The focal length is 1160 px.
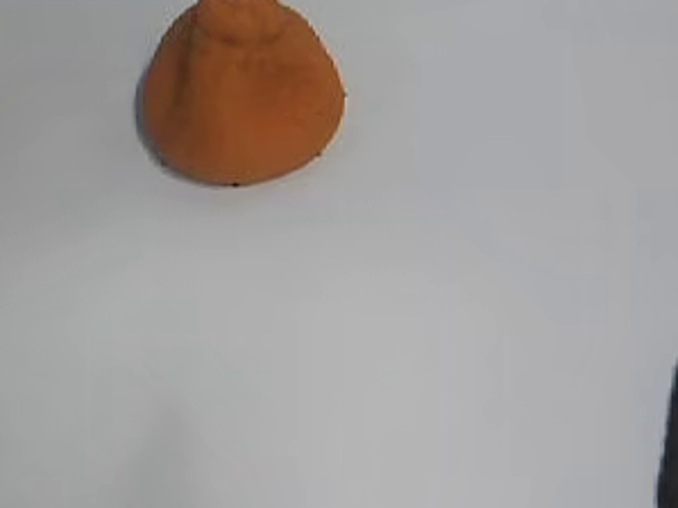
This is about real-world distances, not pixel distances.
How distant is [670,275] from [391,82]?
0.476 feet

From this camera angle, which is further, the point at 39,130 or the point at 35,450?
the point at 39,130

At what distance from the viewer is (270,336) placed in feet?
1.386

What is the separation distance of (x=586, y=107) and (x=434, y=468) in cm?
18.4

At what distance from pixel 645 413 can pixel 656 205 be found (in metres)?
0.095

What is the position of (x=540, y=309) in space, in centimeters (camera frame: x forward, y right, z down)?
(43.0, 7.3, 2.0)

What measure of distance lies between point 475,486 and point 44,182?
0.210 meters

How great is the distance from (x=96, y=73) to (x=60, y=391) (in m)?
0.165

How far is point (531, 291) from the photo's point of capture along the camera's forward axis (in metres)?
0.436

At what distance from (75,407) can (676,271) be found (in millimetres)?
223

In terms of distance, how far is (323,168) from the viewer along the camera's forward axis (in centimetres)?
47.4

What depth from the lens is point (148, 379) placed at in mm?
412

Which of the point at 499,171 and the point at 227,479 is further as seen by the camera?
the point at 499,171

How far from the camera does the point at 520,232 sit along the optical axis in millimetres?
454

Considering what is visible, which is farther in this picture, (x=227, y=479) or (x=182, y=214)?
(x=182, y=214)

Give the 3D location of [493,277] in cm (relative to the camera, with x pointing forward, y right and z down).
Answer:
(43.9, 5.7, 0.8)

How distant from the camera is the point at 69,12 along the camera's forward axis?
54.1 cm

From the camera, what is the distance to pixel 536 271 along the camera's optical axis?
442mm

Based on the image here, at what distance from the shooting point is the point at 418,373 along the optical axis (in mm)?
414

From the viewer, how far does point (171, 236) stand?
0.452 meters

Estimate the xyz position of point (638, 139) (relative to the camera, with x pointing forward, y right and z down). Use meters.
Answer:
(0.485, 0.123, -0.048)
